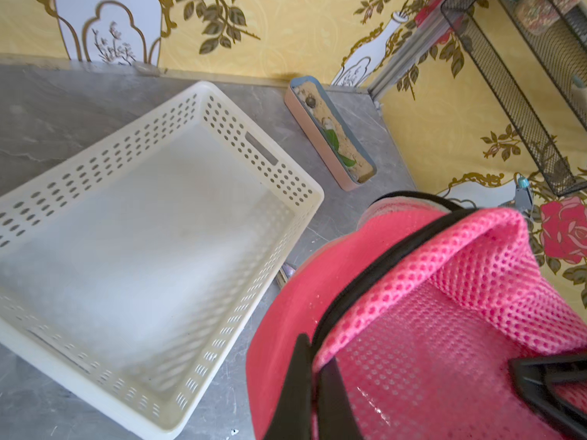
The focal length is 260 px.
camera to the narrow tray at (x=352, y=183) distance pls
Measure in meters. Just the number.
0.545
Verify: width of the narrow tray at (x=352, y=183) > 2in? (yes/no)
Yes.
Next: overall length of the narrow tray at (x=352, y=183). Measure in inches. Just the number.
10.5
